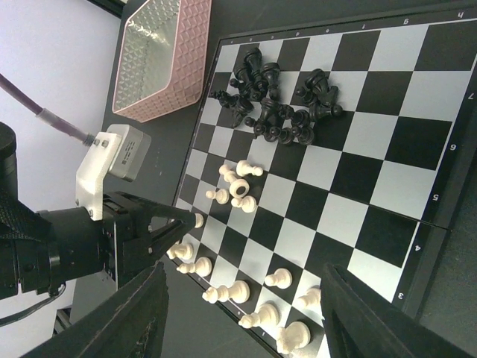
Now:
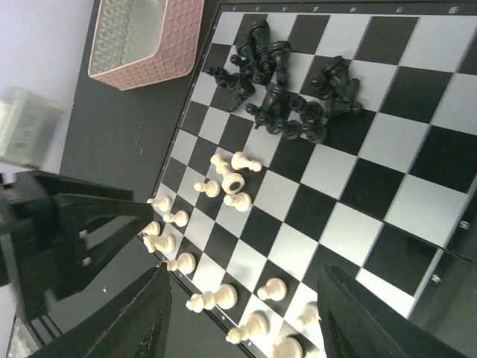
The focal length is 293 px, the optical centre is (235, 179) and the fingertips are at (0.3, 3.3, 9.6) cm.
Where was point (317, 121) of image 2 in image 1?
[306, 125]
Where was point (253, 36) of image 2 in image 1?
[247, 62]
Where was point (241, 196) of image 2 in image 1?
[247, 199]
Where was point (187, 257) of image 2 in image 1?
[204, 261]
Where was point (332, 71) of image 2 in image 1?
[313, 81]
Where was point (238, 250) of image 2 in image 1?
[247, 248]
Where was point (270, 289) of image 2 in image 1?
[276, 277]
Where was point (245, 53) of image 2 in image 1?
[242, 76]
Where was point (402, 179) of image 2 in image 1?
[382, 165]
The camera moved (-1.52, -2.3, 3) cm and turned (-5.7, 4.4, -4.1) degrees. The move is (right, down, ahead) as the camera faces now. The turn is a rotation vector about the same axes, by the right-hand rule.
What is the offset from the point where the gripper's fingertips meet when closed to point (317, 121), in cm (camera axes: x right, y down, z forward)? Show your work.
Match in image 1: (306, 125)
Lens distortion: small
Without the rotation = (306, 125) rotated by (5.7, -4.4, 4.1) degrees = (289, 100)
Disparity in x = 289 - 317 = -28 px
Pixels from centre = 289 - 235 = 54 px
Depth = (focal length · move right - pixels from centre · move ahead) / disparity = (293 · (-1.52) - 54 · 3) / (-28) = (-445.36 - 162) / (-28) = -607.36 / (-28) = 21.7 cm
Right of the camera = (x - centre x) · depth / focal length = (317 - 235) · 21.7 / 293 = 6.1 cm
Down from the camera = (y - centre y) · depth / focal length = (121 - 179) · 21.7 / 293 = -4.3 cm
Offset = (right, down, depth) - fingertips = (6.1, -4.3, 21.7) - (0.3, 3.3, 9.6) = (5.8, -7.6, 12.1) cm
Between the fingers? no
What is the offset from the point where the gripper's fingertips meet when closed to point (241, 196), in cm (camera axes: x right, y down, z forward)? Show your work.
Match in image 1: (247, 199)
Lens distortion: small
Without the rotation = (247, 199) rotated by (5.7, -4.4, 4.1) degrees = (224, 170)
Disparity in y = 170 - 196 = -26 px
Pixels from centre = 170 - 179 = -9 px
Depth = (focal length · move down - pixels from centre · move ahead) / disparity = (293 · (-2.3) - (-9) · 3) / (-26) = (-673.9 - (-27)) / (-26) = -646.9 / (-26) = 24.9 cm
Right of the camera = (x - centre x) · depth / focal length = (241 - 235) · 24.9 / 293 = 0.5 cm
Down from the camera = (y - centre y) · depth / focal length = (196 - 179) · 24.9 / 293 = 1.4 cm
Offset = (right, down, depth) - fingertips = (0.5, 1.4, 24.9) - (0.3, 3.3, 9.6) = (0.2, -1.9, 15.3) cm
Between the fingers? no
